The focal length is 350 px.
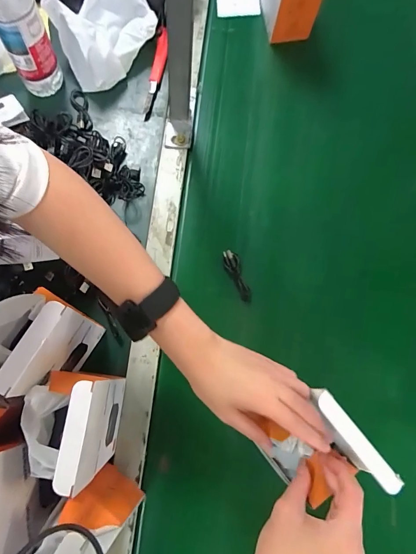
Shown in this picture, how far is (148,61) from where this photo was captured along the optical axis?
0.58m

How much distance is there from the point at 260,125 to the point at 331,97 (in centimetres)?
12.9

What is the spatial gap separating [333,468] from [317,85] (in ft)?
2.01

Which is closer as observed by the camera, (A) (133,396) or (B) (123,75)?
(A) (133,396)

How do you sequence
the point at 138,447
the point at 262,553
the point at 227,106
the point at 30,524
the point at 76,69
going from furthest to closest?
the point at 227,106, the point at 76,69, the point at 138,447, the point at 30,524, the point at 262,553

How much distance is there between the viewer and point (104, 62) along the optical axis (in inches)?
20.65

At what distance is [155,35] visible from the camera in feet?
1.89

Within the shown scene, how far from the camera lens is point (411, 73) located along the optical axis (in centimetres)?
92.1

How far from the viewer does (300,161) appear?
2.468 feet

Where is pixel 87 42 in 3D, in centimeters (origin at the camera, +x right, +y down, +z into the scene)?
(-17.8, -33.1, 51.1)

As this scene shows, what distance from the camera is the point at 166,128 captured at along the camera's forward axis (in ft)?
1.85

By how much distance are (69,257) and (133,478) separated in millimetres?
296

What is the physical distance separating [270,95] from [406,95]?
446 mm

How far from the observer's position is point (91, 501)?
31.5 cm

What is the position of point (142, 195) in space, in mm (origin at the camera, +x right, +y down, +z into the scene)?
(-105, -120, 531)

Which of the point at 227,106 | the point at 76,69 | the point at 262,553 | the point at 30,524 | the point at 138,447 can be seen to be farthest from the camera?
the point at 227,106

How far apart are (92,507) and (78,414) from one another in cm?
10.6

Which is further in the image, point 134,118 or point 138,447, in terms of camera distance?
point 134,118

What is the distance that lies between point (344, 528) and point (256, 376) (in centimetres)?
13.5

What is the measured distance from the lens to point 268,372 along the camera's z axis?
32.2 cm

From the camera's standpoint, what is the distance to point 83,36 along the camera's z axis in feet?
1.66

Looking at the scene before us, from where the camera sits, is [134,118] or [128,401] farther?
[134,118]

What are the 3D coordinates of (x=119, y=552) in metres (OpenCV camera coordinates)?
(-0.112, 0.343, 0.397)
